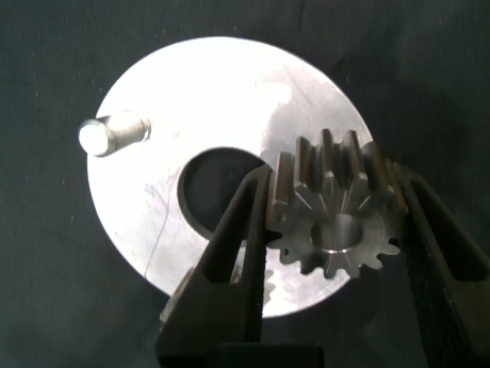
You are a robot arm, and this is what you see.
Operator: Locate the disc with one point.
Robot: x=197, y=96
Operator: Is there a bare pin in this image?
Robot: Yes
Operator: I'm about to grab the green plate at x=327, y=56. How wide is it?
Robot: Not visible
